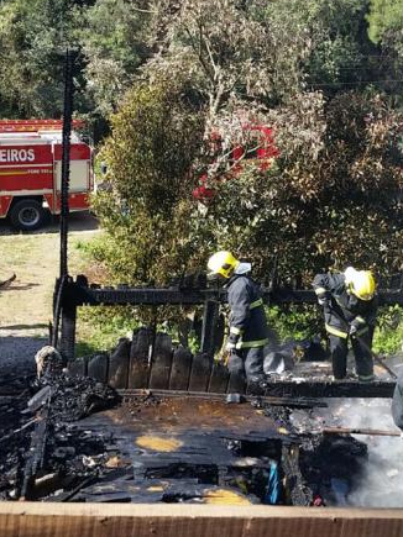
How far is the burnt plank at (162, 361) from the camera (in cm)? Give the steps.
Edge pixels: (165, 333), (158, 389)
Physical span ≈ 38.6 cm
Span in the image = √((165 - 158)² + (389 - 333)²) = 56 px
Focal length ≈ 760 px
Depth = focal length × physical span / span in the image = 760 × 38.6 / 56 = 523.9 cm
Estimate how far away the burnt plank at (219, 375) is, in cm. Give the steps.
Edge pixels: (219, 362), (214, 392)
Physical span ≈ 21.5 cm
Span in the image = √((219 - 214)² + (392 - 362)²) = 30 px
Depth = focal length × physical span / span in the image = 760 × 21.5 / 30 = 544.7 cm
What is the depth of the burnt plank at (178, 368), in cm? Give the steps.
Edge pixels: (183, 346), (178, 390)
Physical span ≈ 30.4 cm
Span in the image = √((183 - 178)² + (390 - 346)²) = 44 px
Depth = focal length × physical span / span in the image = 760 × 30.4 / 44 = 525.1 cm
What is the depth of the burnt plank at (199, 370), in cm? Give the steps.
Edge pixels: (203, 354), (197, 391)
Physical span ≈ 26.4 cm
Span in the image = √((203 - 197)² + (391 - 354)²) = 37 px
Depth = focal length × physical span / span in the image = 760 × 26.4 / 37 = 542.3 cm
